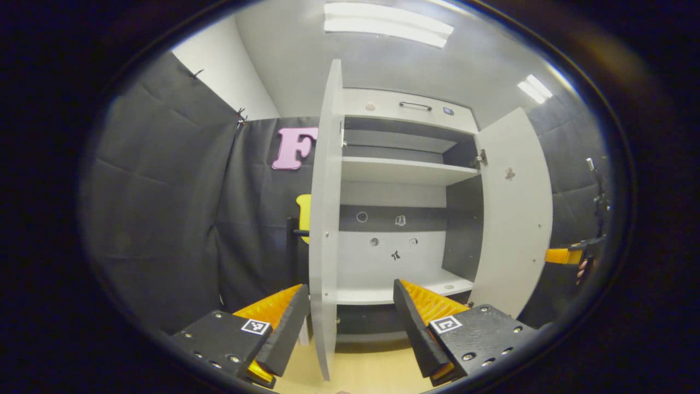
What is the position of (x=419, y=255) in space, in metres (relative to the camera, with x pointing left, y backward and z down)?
(-0.146, -0.323, 0.131)

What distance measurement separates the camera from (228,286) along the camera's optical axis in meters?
0.398

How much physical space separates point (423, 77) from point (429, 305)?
1.156 meters

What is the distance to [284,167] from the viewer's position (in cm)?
45.0

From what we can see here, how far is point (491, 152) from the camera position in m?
0.182

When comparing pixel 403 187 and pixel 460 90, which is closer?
pixel 403 187

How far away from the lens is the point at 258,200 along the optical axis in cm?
43.0

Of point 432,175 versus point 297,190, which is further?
point 297,190

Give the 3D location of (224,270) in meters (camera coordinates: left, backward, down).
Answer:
(0.392, -0.406, 0.251)

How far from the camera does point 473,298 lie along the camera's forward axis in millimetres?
181

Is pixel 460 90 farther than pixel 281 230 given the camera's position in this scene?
Yes

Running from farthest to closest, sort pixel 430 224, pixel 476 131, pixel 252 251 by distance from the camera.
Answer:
pixel 252 251 > pixel 430 224 > pixel 476 131

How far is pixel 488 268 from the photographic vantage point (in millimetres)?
171

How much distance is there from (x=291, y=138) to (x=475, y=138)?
0.462 m

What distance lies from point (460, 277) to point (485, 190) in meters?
0.181

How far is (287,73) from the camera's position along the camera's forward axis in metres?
0.835

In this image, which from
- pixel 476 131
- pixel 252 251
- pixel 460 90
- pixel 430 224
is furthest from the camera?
pixel 460 90

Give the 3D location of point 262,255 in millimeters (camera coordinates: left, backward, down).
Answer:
(233, -408, 171)

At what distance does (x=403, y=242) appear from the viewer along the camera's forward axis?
328mm

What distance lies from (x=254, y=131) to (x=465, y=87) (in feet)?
3.983

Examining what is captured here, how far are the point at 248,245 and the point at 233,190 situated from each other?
18.4cm

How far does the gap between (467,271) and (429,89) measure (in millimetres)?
1110

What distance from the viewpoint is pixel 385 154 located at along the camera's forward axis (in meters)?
0.335
